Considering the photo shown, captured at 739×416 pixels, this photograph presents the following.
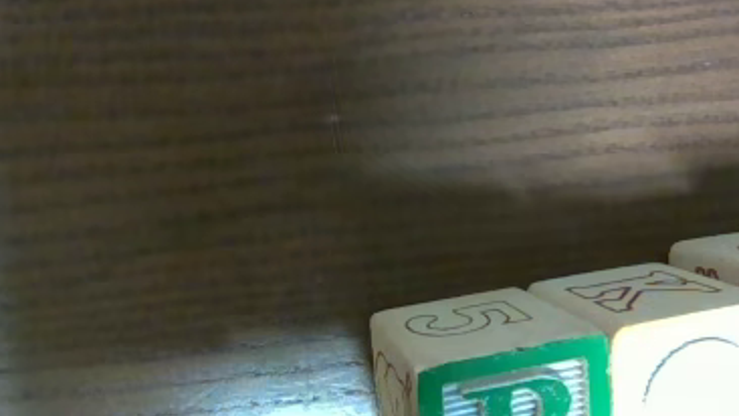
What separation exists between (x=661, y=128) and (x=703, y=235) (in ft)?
0.08

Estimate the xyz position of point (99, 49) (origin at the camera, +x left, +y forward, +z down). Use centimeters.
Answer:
(4.4, 10.6, -2.6)

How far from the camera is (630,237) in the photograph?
0.13m

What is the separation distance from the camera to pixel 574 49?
0.12 metres

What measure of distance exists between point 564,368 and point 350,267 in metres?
0.04

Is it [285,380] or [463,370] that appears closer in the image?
[463,370]

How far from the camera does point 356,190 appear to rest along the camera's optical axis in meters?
0.12

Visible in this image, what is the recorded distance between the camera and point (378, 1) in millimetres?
115

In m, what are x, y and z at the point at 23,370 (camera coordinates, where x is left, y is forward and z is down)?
(0.060, 0.108, 0.028)

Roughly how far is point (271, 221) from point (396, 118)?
2.9 centimetres

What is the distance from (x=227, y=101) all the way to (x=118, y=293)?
3.8 centimetres

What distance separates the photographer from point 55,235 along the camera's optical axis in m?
0.11

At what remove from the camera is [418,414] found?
0.09 meters

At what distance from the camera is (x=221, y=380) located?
116mm

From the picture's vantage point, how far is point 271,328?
0.12m

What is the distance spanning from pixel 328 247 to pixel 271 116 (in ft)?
0.08

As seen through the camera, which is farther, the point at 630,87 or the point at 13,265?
the point at 630,87

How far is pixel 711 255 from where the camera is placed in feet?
0.40

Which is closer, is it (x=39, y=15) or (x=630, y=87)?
(x=39, y=15)

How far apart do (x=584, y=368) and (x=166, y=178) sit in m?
0.07

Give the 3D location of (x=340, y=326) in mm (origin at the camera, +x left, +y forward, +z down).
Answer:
(6, 119, 22)
